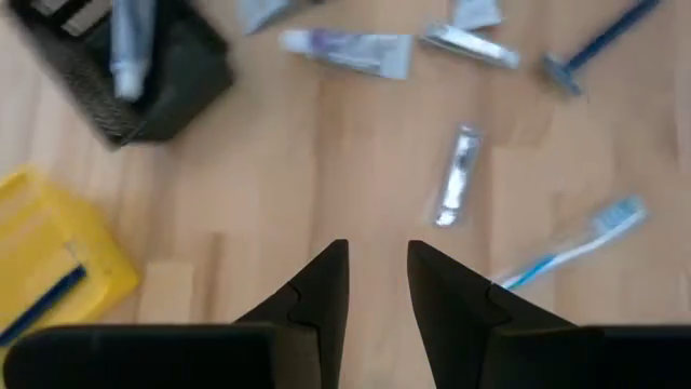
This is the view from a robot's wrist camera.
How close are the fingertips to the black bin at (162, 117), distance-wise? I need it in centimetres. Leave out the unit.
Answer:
21.8
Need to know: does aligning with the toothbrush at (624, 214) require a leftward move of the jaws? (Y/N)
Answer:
N.
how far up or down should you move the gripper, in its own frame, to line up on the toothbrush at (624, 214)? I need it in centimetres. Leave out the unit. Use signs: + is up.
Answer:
-4.3
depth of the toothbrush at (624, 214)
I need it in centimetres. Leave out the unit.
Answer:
25.5
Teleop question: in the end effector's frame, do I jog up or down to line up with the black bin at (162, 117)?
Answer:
up
